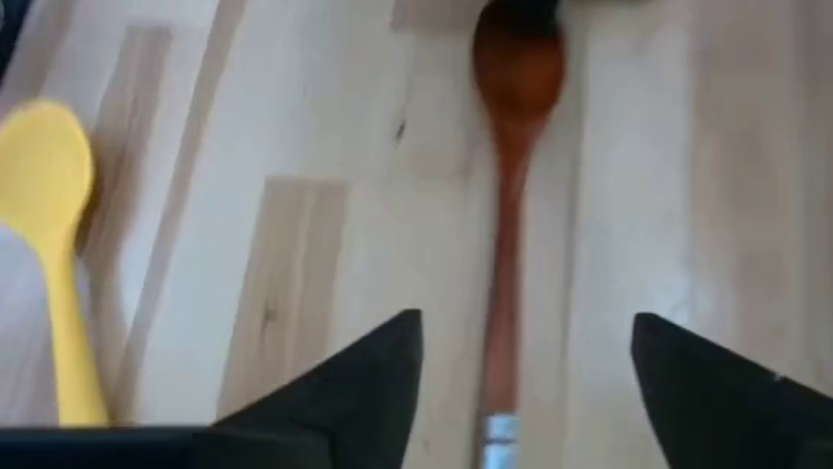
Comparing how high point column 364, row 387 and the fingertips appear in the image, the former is lower.
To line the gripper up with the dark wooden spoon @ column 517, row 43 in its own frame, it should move 0.4 cm right and 6.3 cm up.
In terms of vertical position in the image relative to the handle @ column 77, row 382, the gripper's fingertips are further up.
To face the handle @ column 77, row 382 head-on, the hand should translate 16.4 cm left and 5.7 cm down.
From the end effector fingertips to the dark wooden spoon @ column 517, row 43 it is 14.7 cm.
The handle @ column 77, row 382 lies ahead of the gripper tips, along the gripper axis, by 5.9 cm.
